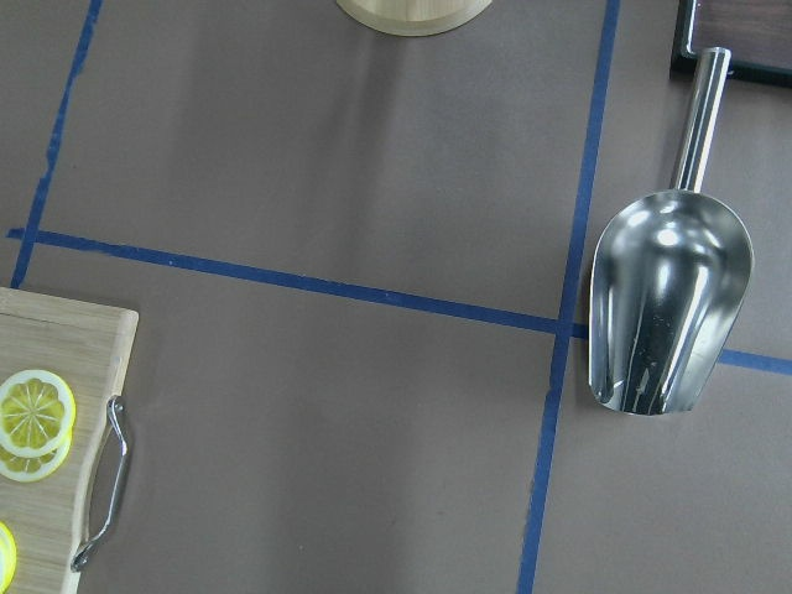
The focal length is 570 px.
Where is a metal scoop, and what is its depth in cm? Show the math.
Location: (675, 254)
Edges: (621, 212), (752, 258)
Apparent size = √((752 - 621)² + (258 - 212)²) = 139 px
Real size ≈ 8.6 cm
Depth = focal length · real size / apparent size = 570 · 8.6 / 139 = 35.3 cm
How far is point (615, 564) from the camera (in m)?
0.380
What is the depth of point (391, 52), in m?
0.438
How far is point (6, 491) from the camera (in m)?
0.390
